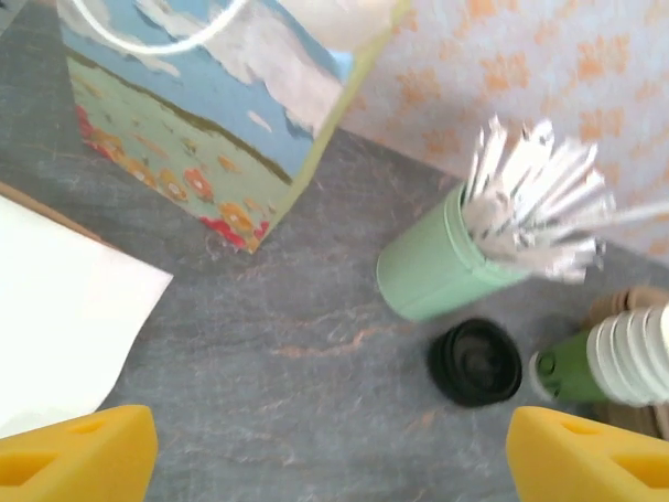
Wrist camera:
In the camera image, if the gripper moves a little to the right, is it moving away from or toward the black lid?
toward
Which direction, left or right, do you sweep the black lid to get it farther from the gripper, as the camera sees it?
right
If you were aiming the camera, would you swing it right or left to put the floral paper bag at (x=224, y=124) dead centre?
left
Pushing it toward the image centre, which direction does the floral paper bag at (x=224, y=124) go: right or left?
right
